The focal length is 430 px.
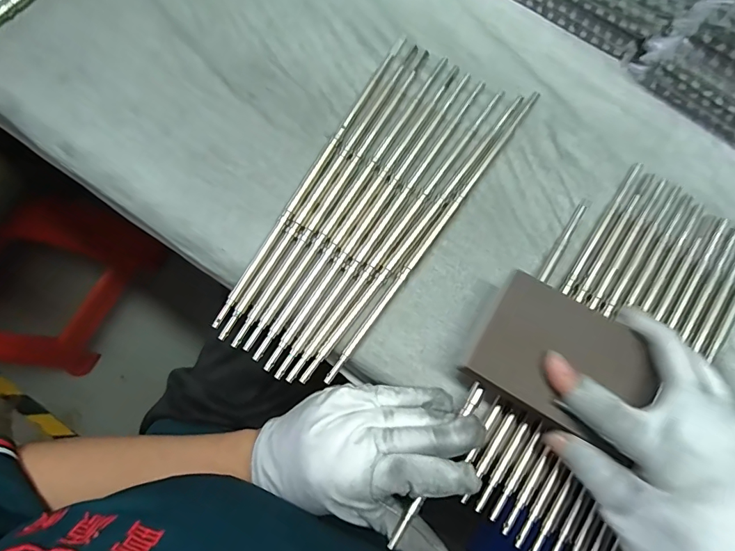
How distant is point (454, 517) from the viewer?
0.42m

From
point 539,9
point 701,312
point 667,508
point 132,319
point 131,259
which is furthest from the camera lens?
point 132,319

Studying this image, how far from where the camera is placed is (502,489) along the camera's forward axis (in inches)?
10.60

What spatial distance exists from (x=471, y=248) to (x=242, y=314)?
0.17 metres

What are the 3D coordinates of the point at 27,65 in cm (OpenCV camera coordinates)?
(-25.8, -16.0, 30.4)

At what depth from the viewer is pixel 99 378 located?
1007 millimetres

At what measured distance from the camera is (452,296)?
0.982 feet

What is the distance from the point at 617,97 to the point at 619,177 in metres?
0.07

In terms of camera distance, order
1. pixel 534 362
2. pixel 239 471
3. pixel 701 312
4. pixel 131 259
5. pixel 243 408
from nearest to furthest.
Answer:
pixel 534 362 → pixel 239 471 → pixel 701 312 → pixel 243 408 → pixel 131 259

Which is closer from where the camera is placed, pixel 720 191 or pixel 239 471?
pixel 239 471

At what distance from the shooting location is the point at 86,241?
76.3 cm

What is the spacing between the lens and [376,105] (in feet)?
1.06

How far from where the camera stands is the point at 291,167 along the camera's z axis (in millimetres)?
309

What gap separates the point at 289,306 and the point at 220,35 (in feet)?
0.74

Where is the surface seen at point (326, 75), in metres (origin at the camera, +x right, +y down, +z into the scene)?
(-0.033, -0.155, 0.328)

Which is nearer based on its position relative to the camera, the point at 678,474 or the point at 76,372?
the point at 678,474

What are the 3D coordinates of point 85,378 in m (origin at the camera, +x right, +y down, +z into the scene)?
(-0.696, 0.255, 1.001)

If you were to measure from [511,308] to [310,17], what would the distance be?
27.6 centimetres

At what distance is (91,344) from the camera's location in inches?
36.91

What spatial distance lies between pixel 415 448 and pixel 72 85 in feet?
1.16

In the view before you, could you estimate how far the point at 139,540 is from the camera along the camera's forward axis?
7.28 inches

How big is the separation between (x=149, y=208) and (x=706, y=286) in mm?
395

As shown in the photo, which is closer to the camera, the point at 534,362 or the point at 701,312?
the point at 534,362
